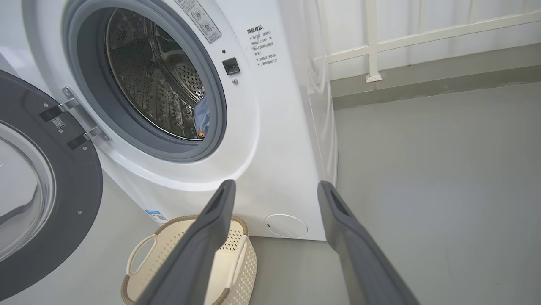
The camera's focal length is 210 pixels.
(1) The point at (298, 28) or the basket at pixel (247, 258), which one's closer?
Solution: point at (298, 28)
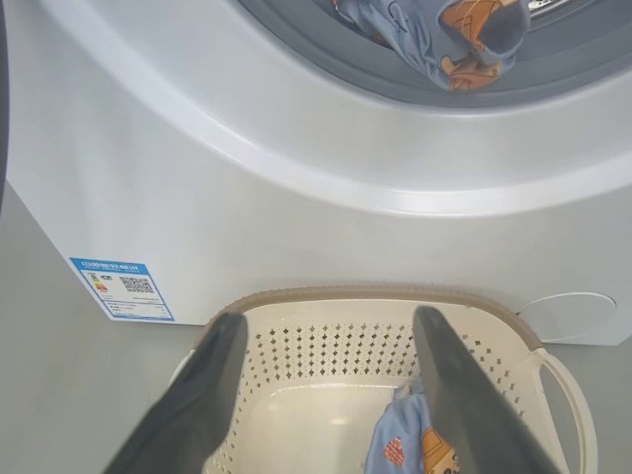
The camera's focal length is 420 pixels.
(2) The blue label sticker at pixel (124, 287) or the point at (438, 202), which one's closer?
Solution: point at (438, 202)
